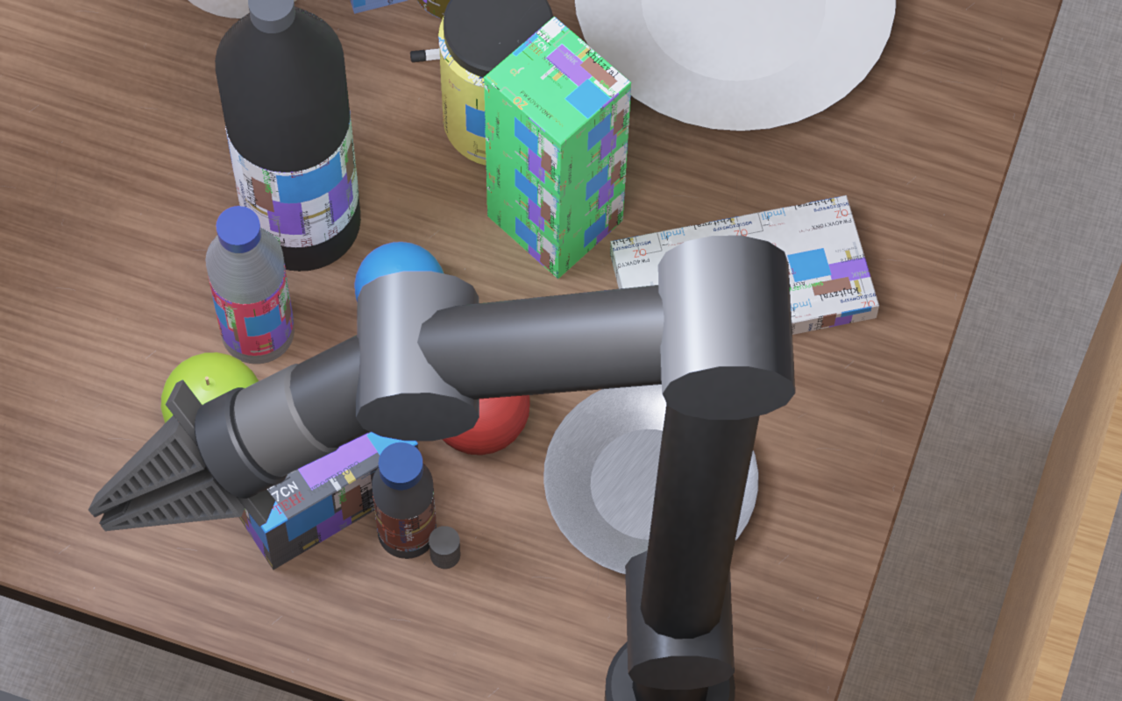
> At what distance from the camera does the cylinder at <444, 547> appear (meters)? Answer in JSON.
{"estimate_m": 2.16}
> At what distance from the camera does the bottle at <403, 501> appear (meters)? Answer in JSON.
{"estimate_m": 2.10}
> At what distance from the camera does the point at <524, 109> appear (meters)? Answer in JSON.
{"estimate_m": 2.10}
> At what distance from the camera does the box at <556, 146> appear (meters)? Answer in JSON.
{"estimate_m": 2.10}
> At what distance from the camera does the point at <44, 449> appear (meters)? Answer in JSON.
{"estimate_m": 2.22}
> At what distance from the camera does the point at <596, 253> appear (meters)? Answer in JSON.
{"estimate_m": 2.29}
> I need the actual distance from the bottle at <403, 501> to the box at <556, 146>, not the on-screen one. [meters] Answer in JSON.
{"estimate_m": 0.26}
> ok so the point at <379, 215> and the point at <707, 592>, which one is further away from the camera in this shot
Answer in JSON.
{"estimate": "point at <379, 215>"}
